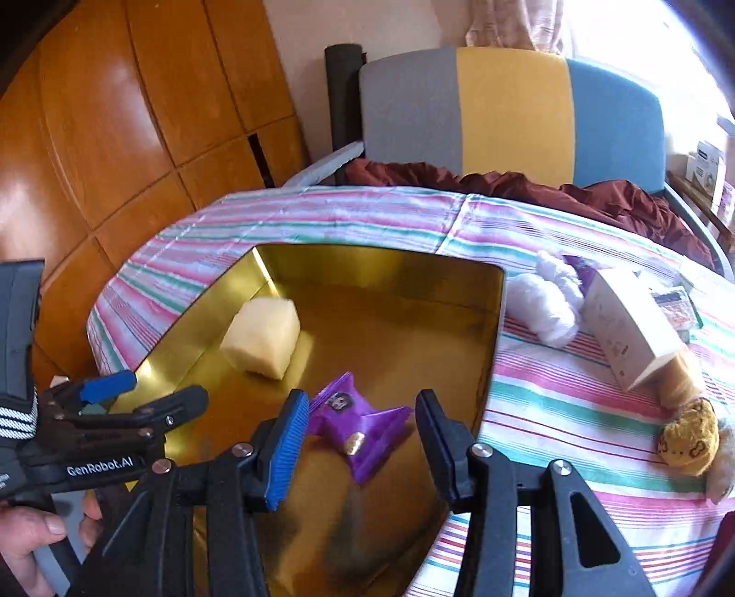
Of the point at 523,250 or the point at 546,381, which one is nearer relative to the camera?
the point at 546,381

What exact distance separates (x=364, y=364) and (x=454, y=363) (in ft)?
0.237

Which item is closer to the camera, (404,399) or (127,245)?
(404,399)

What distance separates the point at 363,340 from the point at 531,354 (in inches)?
5.63

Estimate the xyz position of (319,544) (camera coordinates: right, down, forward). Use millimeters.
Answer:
(-26, 142, 136)

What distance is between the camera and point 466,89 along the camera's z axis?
62.4 centimetres

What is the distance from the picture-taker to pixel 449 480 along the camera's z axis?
0.067 m

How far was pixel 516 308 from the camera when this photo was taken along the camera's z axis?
0.681 feet

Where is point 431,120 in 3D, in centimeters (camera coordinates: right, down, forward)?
(23.7, -67.5, 75.3)

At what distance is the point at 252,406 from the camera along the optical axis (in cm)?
21.9

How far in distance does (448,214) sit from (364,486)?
1.165ft

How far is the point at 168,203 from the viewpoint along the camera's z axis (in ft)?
2.559

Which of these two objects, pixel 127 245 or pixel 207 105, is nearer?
pixel 127 245

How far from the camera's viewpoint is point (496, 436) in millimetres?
161

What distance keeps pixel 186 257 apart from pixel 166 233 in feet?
1.121

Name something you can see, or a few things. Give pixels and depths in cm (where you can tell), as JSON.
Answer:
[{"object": "padded chair", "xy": [505, 106], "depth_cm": 59.8}, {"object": "gold tray", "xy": [390, 312], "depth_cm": 25.9}, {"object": "white fluffy wad", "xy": [546, 307], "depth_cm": 18.5}, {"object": "pale yellow sponge", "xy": [261, 338], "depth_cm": 22.3}, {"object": "purple snack packet", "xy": [358, 427], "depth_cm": 15.6}, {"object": "white box", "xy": [630, 330]}]

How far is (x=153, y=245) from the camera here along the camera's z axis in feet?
2.171

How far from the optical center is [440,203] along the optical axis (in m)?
0.394
